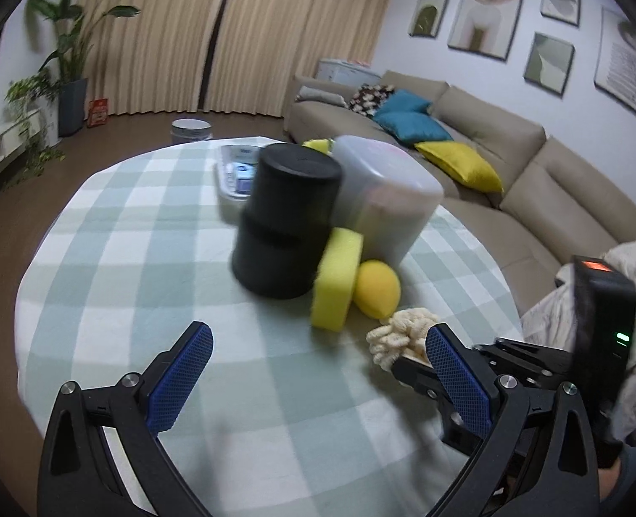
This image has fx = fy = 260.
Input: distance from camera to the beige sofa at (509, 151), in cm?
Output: ~98.5 cm
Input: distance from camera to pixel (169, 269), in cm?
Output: ~21.3 cm
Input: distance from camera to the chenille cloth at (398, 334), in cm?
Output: ~16.9 cm
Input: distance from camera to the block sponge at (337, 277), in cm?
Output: ~17.7 cm
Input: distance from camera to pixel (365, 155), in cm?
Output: ~21.0 cm
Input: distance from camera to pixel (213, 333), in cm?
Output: ~18.1 cm
